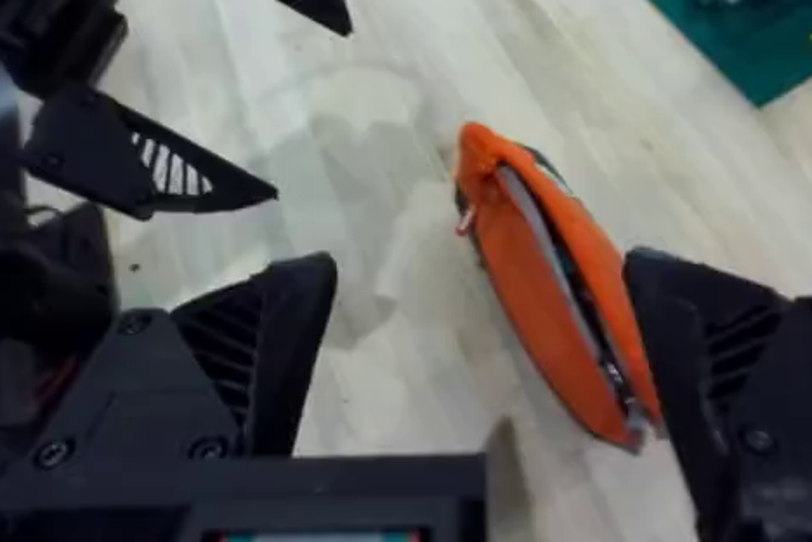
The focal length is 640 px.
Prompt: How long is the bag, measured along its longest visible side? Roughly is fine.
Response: Roughly 220 mm.

